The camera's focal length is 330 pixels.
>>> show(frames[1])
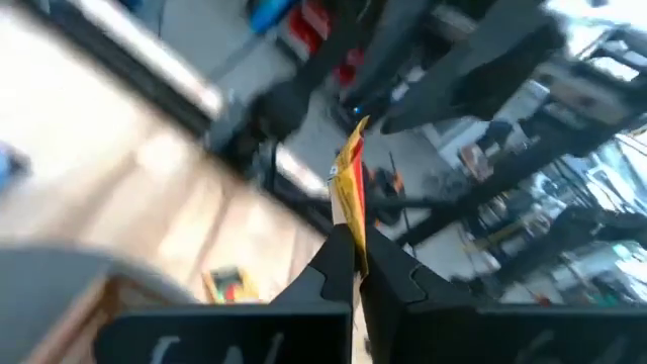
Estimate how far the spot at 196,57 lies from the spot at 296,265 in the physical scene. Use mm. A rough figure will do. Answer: About 2495 mm.
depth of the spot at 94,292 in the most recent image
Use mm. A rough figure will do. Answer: About 260 mm.
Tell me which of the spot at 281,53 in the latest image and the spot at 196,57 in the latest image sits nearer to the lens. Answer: The spot at 196,57 in the latest image.
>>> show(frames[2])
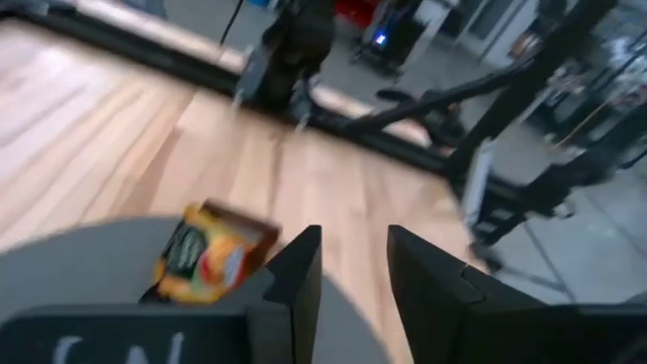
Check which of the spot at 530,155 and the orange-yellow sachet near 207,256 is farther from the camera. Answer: The spot at 530,155.
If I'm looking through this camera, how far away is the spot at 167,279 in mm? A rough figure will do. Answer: About 220 mm.
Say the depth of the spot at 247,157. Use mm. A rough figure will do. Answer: About 437 mm.
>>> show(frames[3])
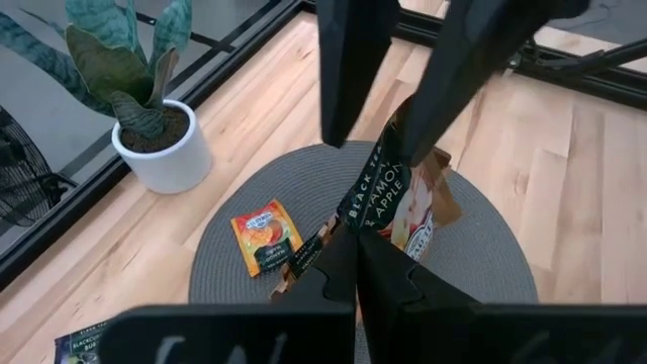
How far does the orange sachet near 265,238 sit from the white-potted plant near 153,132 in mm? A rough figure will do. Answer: About 173 mm.
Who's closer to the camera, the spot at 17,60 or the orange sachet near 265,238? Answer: The orange sachet near 265,238.
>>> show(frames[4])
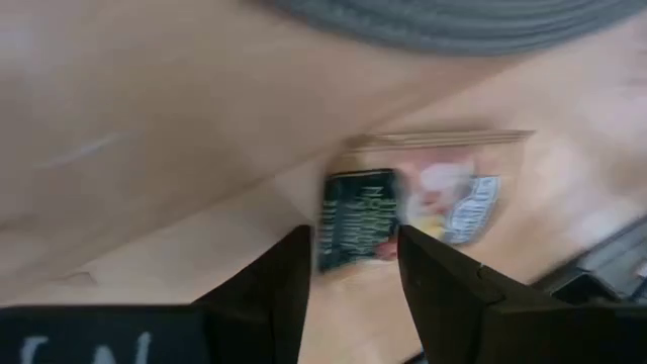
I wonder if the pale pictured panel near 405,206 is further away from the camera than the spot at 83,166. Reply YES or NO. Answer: YES.
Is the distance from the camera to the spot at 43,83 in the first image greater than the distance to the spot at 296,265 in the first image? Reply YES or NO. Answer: NO.
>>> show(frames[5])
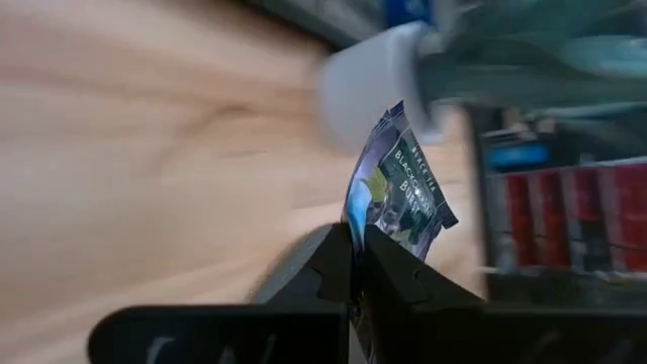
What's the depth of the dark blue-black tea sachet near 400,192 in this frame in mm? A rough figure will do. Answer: About 120 mm.
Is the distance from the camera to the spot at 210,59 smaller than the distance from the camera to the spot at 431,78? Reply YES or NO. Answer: YES.
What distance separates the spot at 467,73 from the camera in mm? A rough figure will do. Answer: About 211 mm.
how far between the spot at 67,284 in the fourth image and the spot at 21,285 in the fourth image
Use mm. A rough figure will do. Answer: About 9 mm.
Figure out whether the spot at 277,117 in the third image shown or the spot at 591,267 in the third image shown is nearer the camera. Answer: The spot at 591,267 in the third image shown.
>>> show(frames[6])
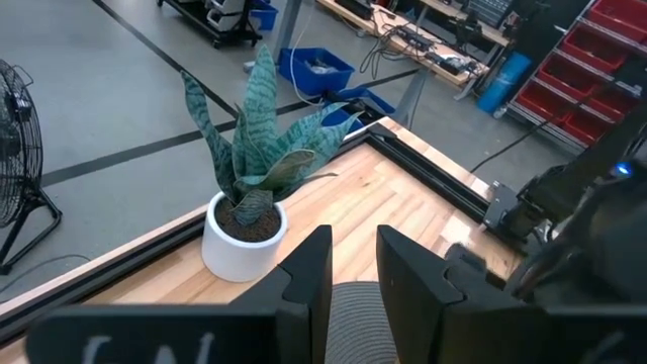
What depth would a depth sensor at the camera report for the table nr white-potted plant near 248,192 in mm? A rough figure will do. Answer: About 339 mm.
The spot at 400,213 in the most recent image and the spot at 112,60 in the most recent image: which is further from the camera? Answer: The spot at 112,60 in the most recent image.
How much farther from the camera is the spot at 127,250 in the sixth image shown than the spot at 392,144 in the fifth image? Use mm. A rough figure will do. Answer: 245 mm.
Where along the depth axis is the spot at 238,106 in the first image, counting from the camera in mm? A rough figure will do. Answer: About 642 mm.
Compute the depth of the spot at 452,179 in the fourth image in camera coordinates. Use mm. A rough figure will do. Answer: About 122 mm.
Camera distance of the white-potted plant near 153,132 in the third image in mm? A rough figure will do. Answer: About 367 mm.
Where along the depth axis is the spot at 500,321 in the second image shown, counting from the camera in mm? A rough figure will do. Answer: About 48 mm.
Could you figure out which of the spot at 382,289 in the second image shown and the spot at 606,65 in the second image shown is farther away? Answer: The spot at 606,65 in the second image shown.
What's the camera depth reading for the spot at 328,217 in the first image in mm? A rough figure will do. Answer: About 673 mm.
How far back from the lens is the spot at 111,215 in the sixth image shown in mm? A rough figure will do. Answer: About 1335 mm.
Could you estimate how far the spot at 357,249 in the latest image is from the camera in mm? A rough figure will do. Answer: About 510 mm.
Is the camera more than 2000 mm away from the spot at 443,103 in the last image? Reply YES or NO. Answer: YES.
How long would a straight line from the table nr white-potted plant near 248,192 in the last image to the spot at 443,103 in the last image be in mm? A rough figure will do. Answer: About 3831 mm.
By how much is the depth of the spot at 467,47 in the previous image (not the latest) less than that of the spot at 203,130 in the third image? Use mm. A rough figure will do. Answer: 268 mm.
